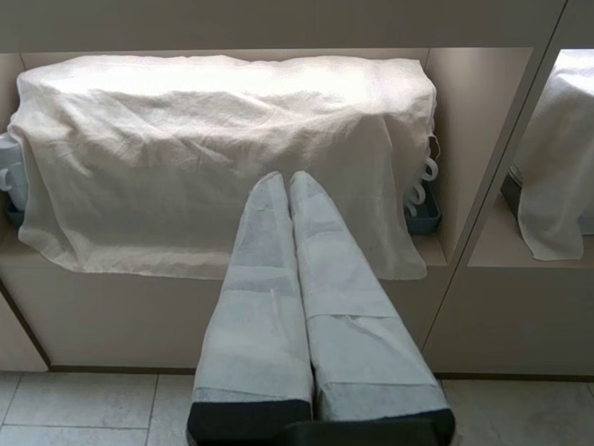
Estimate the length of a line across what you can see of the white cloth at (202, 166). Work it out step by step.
True size ≈ 68.0 cm
Edges: (24, 166), (424, 168)
Apparent size = √((424 - 24)² + (168 - 166)²) = 400 px
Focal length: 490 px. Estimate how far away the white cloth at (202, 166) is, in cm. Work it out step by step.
Distance = focal length × true size / apparent size = 490 × 68.0 / 400 = 83.3 cm
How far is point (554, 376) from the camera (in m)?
1.076
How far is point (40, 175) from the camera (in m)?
0.841
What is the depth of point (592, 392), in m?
1.071
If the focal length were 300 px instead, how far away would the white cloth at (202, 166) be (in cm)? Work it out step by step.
Distance = focal length × true size / apparent size = 300 × 68.0 / 400 = 51.0 cm
